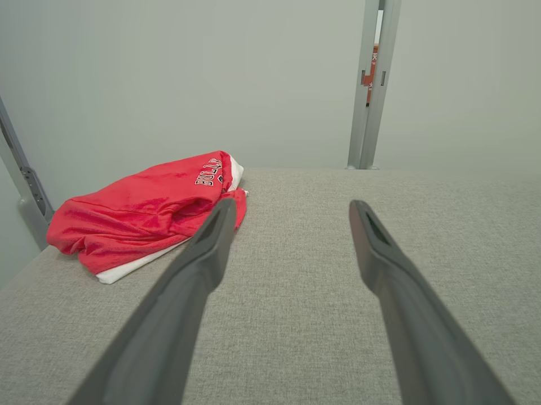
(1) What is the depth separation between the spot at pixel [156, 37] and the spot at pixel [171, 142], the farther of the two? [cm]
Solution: 13.3 cm behind.
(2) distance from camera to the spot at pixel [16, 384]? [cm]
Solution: Depth: 19.7 cm.
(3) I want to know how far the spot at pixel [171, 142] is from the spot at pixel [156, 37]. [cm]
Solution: Straight line: 26.3 cm.
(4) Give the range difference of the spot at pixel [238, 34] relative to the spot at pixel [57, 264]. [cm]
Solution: Around 33.8 cm deeper.
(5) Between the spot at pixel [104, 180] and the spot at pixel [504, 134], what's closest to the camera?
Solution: The spot at pixel [504, 134], by the look of it.
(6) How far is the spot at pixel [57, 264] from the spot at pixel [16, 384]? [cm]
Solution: Roughly 13.4 cm.
